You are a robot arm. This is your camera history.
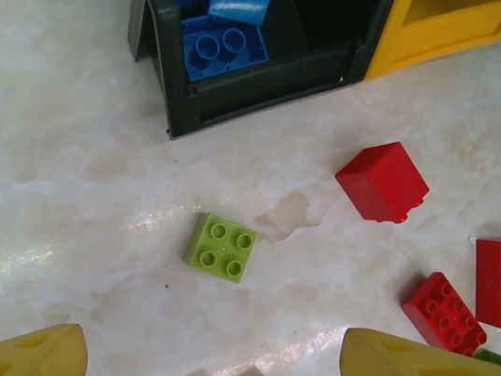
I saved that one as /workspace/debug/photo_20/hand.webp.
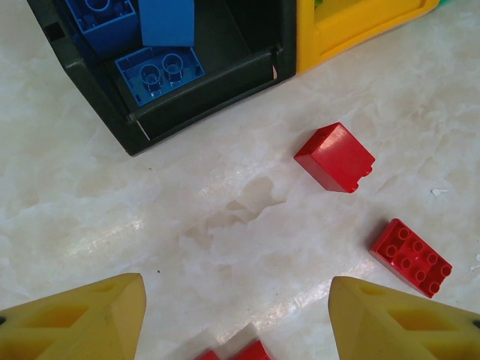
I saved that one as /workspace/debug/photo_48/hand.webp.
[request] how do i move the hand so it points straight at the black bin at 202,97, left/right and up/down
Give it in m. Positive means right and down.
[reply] (-0.021, -0.040)
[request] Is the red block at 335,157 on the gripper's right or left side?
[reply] right
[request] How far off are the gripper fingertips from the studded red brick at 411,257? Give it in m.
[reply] 0.191
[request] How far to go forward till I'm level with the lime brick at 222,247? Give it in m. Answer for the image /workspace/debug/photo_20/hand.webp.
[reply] 0.106
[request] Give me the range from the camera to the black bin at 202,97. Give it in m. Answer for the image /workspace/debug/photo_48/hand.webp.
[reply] 0.178
